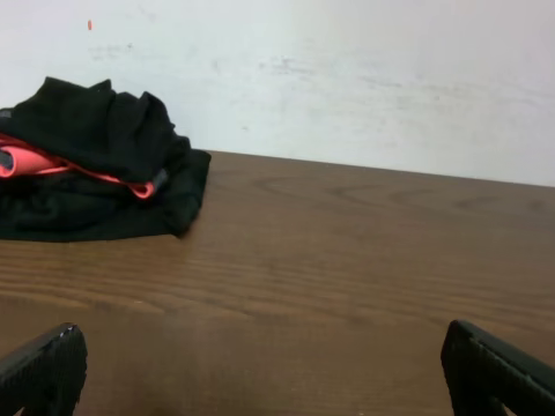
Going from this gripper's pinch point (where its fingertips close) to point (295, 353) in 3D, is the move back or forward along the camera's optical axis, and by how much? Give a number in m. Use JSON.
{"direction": "forward", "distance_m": 0.206}

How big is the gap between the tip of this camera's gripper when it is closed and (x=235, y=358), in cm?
21.0

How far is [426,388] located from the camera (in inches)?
11.57

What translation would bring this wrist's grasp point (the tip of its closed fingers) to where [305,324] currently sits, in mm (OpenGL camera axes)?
(30, -68, -234)

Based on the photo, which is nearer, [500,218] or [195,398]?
[195,398]

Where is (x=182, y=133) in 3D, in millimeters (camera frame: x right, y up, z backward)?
(-153, 119, -594)

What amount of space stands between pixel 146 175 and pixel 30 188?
0.357ft

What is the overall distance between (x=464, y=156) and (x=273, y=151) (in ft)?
1.084

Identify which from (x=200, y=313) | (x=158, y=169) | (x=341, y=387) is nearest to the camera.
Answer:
(x=341, y=387)

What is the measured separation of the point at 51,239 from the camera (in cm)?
36.0

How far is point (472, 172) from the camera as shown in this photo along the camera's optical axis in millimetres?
680

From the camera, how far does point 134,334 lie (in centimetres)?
28.9

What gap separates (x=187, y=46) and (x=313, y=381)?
0.464 m

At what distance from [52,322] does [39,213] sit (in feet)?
0.380

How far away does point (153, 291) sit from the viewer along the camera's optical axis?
0.330m

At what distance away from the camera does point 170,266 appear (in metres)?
0.362

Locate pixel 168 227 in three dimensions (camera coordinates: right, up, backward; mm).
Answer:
(-117, -20, -396)

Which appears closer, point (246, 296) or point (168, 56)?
point (246, 296)

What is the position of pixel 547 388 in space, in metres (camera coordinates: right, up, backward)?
(0.045, -0.031, -0.065)

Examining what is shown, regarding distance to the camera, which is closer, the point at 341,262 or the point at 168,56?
the point at 341,262

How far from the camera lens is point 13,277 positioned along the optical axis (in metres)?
0.314

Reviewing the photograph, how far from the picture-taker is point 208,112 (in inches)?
22.86

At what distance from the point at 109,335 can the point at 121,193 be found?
143mm

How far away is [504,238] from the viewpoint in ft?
1.702

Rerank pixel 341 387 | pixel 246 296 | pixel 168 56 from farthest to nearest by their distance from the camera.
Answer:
pixel 168 56, pixel 246 296, pixel 341 387

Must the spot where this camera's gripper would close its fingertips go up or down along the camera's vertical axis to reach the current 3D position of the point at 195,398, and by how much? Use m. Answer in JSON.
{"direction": "down", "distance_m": 0.097}

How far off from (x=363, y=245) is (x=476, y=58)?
358mm
